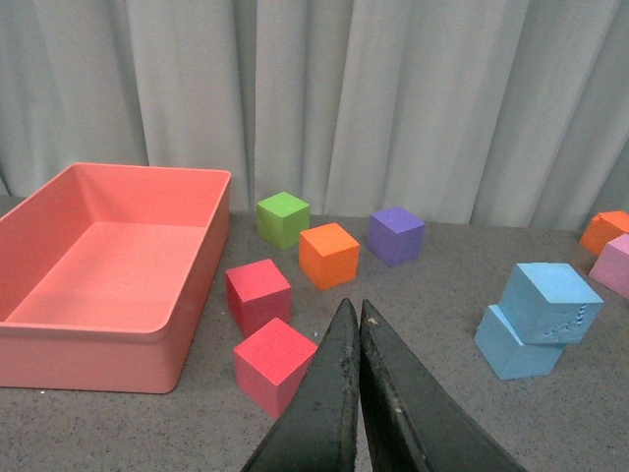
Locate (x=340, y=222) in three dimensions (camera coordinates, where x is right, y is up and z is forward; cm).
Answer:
(4.7, 3.4, 69.8)

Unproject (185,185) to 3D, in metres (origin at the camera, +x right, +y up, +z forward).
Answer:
(-0.200, 0.088, 0.610)

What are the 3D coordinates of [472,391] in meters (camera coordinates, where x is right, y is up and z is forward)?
(0.169, -0.160, 0.417)

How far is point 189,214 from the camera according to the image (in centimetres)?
63.8

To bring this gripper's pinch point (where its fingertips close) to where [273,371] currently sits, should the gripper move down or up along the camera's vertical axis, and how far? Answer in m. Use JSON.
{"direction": "down", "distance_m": 0.098}

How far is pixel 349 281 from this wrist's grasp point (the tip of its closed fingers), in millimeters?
462

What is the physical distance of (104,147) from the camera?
65.1 centimetres

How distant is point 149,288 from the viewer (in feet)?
1.710

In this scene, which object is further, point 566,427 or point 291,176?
point 291,176

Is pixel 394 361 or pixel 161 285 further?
pixel 161 285

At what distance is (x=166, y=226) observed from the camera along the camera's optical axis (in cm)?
64.7

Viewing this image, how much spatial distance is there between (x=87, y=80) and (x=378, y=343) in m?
0.675

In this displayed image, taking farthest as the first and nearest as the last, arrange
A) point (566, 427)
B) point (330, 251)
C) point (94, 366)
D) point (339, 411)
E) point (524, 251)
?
point (524, 251) → point (330, 251) → point (566, 427) → point (94, 366) → point (339, 411)

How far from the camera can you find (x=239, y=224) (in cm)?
67.2

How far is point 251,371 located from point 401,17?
1.634 ft

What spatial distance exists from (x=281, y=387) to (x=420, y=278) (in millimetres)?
302

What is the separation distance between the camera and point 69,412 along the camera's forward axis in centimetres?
37.1

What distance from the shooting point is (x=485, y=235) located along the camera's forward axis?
693mm

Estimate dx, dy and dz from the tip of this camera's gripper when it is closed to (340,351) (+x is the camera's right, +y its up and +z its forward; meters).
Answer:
(-0.005, -0.003, -0.024)

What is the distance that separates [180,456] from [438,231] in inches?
20.90

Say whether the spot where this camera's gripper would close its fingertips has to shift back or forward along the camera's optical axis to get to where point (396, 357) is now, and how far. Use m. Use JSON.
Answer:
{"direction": "back", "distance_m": 0.025}

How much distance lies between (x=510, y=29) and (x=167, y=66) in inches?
19.56

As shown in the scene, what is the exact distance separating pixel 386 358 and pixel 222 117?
0.609m

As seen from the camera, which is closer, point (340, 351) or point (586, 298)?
point (340, 351)

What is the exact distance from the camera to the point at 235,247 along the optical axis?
616 mm

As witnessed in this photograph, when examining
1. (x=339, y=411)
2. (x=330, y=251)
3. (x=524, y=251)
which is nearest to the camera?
(x=339, y=411)

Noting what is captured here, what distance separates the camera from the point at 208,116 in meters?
0.621
